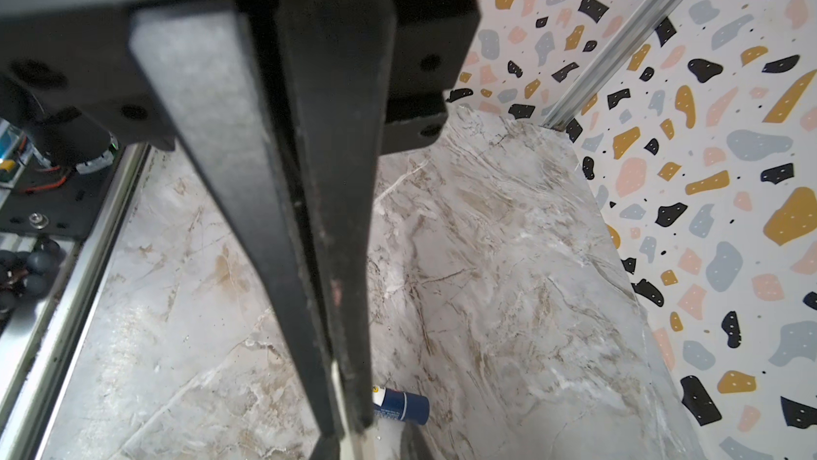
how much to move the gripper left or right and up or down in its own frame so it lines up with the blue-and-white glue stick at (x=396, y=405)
It's 3 cm to the right and 17 cm down.
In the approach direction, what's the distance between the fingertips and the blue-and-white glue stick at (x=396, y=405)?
16 cm in the pointing direction.
